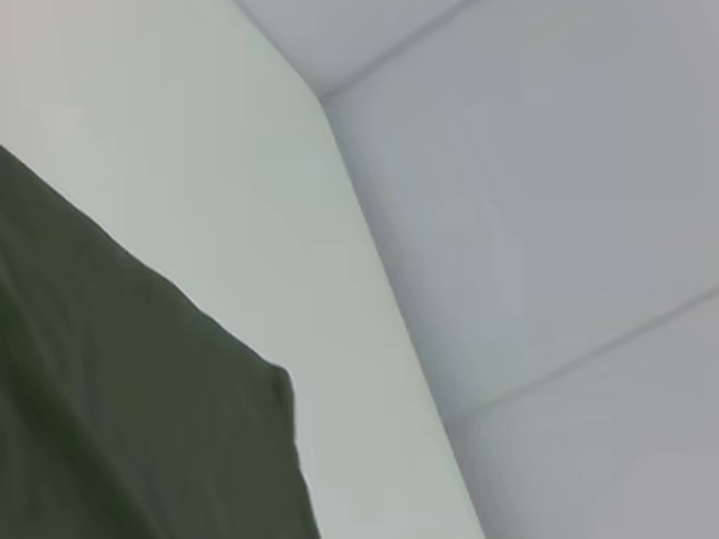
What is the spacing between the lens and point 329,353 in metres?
0.828

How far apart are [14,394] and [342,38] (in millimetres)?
710

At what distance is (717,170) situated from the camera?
39.00 inches

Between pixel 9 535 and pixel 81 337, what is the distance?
11.5cm

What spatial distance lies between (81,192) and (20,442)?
190 mm

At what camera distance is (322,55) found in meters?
1.126

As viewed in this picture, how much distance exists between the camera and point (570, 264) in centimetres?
101.5

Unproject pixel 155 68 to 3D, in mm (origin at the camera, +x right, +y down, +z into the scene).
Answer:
(-123, -121, 799)

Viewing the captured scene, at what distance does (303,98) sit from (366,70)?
0.232ft

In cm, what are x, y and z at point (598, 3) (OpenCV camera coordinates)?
(18.3, -20.5, 107.4)

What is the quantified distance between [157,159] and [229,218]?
7.5 centimetres

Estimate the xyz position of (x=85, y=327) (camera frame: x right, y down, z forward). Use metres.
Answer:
(-0.108, 0.022, 0.515)

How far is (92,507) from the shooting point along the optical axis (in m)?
0.460

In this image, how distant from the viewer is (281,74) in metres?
1.074

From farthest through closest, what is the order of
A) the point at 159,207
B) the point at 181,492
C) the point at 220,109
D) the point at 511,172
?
the point at 511,172
the point at 220,109
the point at 159,207
the point at 181,492

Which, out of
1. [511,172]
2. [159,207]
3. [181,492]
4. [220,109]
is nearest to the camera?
[181,492]

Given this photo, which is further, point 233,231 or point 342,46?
point 342,46

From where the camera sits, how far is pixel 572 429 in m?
0.965

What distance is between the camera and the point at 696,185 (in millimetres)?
993

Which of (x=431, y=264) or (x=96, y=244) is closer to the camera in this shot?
(x=96, y=244)

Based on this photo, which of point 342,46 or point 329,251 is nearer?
point 329,251

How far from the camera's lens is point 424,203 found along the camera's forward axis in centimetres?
108.7

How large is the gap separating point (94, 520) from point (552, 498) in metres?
0.550
